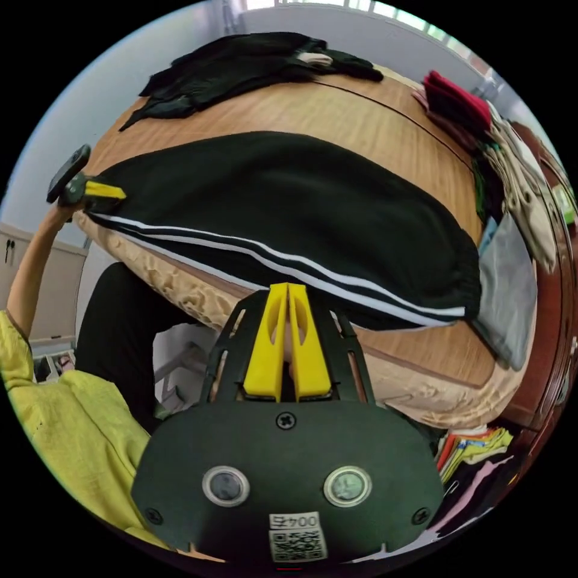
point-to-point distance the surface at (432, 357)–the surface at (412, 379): 0.062 m
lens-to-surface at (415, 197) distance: 0.243 m
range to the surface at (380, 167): 0.247 m
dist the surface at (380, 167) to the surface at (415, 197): 0.093 m
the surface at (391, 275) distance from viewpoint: 0.237 m
